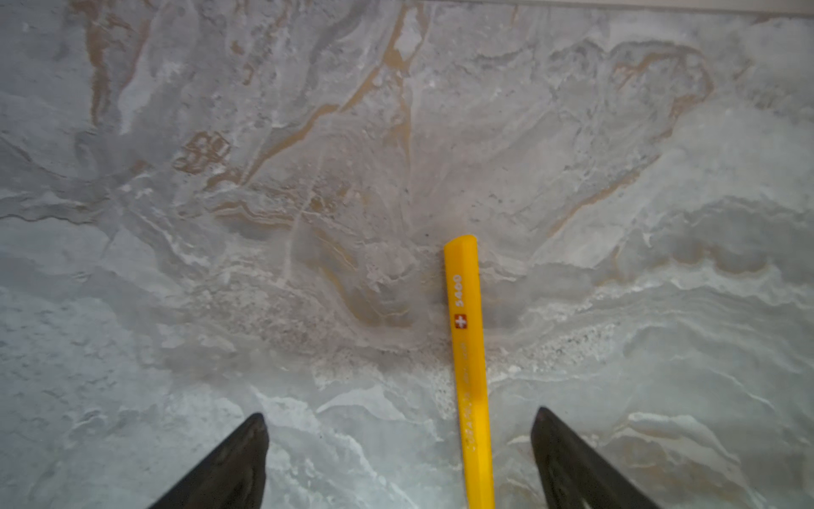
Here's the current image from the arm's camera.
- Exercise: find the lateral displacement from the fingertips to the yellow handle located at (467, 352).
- right: 0.028 m
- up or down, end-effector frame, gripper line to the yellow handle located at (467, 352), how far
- up: 0.004 m
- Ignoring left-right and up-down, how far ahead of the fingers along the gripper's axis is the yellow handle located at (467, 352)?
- about 0.026 m
